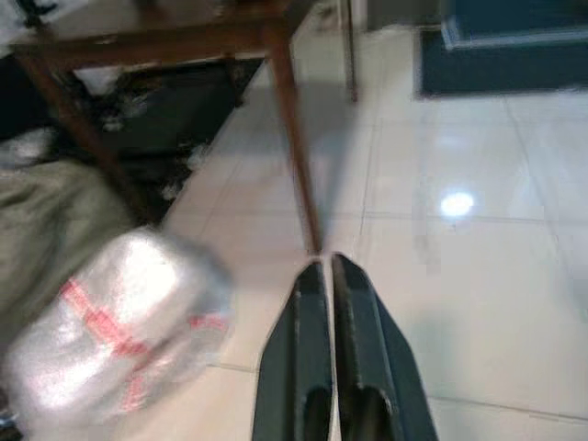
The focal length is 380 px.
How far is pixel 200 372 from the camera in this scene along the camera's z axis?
93.1 cm

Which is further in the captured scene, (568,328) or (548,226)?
(548,226)

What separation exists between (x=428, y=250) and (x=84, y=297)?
0.90 meters

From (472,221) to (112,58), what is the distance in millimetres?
1059

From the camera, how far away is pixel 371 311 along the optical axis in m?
0.08

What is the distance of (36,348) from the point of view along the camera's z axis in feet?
2.56

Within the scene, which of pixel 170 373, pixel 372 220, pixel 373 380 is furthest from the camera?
pixel 372 220

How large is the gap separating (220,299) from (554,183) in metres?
1.10

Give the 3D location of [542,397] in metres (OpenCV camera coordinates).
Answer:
(0.513, 0.372, 0.778)

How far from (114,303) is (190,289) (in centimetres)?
16.7

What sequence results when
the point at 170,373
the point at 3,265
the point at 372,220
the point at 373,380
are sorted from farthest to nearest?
the point at 372,220 → the point at 170,373 → the point at 3,265 → the point at 373,380

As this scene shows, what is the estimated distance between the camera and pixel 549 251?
101.0 centimetres

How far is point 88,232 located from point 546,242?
4.010ft

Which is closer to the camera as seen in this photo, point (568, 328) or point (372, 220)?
point (568, 328)

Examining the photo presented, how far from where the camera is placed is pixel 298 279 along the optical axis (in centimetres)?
9.4

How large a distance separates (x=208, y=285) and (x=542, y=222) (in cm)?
97.6

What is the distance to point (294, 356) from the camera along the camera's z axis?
0.07 m

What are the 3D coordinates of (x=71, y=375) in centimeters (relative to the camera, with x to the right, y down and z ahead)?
(-46.1, 31.7, 75.6)

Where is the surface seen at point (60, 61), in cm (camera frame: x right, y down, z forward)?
(-55.7, -37.3, 86.9)

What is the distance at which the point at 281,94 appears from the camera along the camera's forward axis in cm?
76.9

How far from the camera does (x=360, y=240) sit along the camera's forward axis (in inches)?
45.24

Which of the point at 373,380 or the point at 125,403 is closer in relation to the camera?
the point at 373,380

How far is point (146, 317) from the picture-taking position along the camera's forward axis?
2.662 feet
